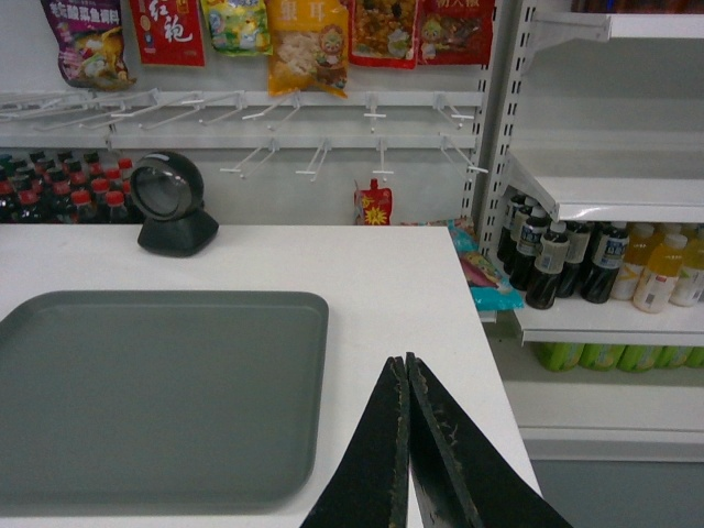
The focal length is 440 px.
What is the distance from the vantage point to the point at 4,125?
1.03m

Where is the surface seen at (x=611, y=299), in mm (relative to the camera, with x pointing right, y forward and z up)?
(588, 1039, -67)

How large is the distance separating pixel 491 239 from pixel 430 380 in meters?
1.17

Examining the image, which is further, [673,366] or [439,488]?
[673,366]

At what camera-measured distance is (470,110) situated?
1035 mm

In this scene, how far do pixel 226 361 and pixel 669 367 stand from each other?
50.76 inches

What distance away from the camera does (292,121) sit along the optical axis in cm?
103.7

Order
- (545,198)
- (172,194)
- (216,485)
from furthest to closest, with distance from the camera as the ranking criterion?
(545,198), (172,194), (216,485)

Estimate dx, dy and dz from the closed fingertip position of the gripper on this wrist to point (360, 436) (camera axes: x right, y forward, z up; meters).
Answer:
(-0.009, -0.027, -0.005)

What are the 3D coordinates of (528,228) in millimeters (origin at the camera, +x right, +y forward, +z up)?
(380, 1006, 99)

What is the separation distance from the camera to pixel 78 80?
948 mm

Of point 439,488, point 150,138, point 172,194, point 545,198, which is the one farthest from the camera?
point 150,138

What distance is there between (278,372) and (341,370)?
0.202ft

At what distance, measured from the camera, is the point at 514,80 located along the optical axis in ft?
3.29

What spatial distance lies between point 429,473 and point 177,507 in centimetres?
31.9

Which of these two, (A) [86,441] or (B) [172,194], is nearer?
(A) [86,441]

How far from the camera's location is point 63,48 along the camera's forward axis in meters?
0.92

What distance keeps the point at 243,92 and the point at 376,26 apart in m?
0.33

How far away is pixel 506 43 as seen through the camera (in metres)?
0.97

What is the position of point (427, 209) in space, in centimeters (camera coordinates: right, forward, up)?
(17.3, 117.0, 16.5)

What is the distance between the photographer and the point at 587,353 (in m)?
1.18

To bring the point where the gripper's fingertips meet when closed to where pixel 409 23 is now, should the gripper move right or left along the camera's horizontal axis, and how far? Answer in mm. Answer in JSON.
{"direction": "right", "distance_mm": 89}

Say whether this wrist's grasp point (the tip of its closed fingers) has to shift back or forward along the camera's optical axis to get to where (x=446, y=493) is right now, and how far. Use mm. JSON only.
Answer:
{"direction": "back", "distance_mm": 30}

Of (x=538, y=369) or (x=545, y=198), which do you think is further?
(x=538, y=369)

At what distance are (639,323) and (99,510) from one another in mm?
1042

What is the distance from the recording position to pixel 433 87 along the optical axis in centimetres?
100.4

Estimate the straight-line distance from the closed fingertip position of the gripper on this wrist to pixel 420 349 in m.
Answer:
0.38
